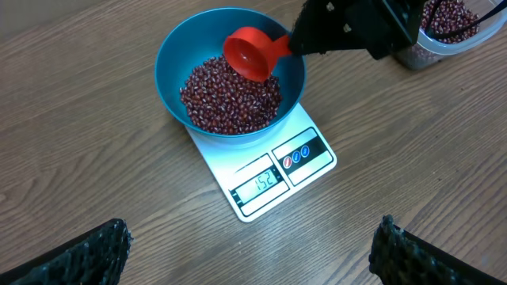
Q1. Estimate the gripper-frame move that brings the fingertips to the blue bowl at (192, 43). Round it.
A1. left: 8 centimeters, up: 4 centimeters, forward: 28 centimeters

Q2. Estimate the gripper-frame move that brings the fingertips to the red scoop. Round it.
A2. left: 0 centimeters, up: 4 centimeters, forward: 23 centimeters

Q3. i need the depth for the white scale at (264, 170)
Round it.
A3. 33 centimeters

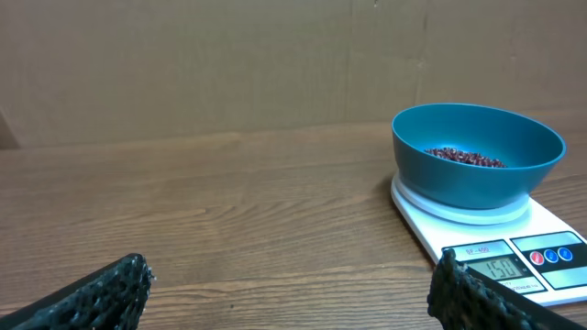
Q4. i need the depth for the blue bowl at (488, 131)
Round it.
A4. 38 centimeters

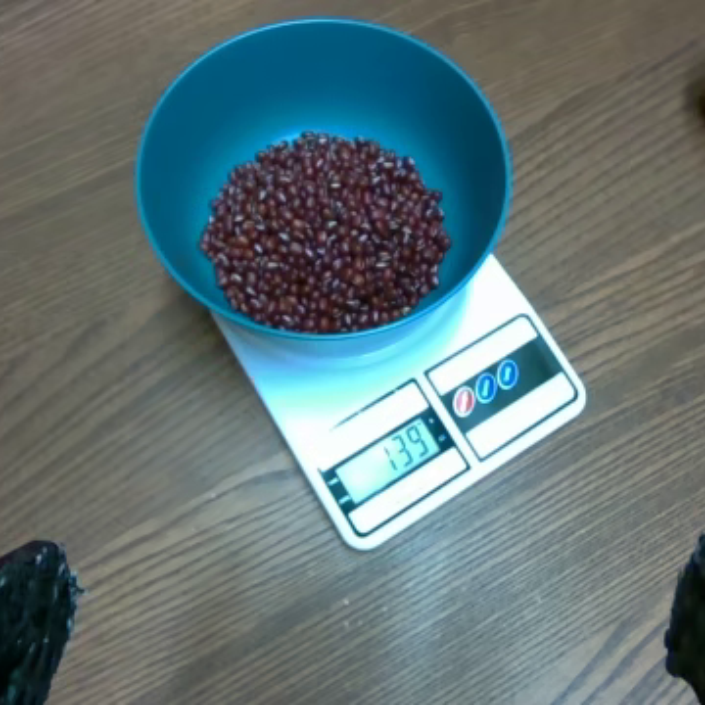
Q5. i need the depth for the blue bowl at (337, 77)
Round it.
A5. 33 centimeters

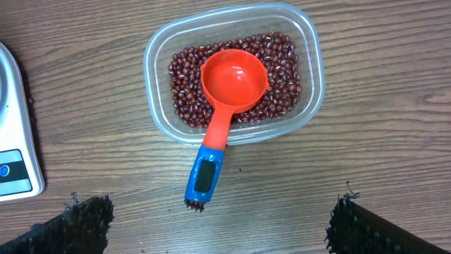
Q6. i need the depth for the bowl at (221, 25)
Round it.
A6. 21 centimeters

